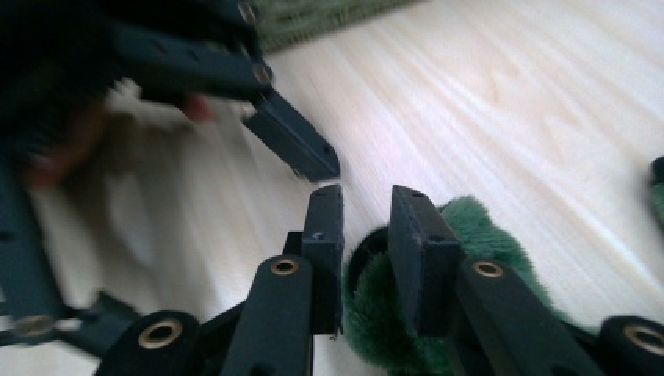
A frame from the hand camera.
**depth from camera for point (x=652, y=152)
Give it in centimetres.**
15 cm.

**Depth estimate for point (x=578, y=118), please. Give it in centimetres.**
17 cm.

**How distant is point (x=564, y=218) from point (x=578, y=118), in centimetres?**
6 cm.

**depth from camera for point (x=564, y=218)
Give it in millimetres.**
142 mm.

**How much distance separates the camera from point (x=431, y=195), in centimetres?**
15 cm.

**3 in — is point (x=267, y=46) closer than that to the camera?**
Nope.

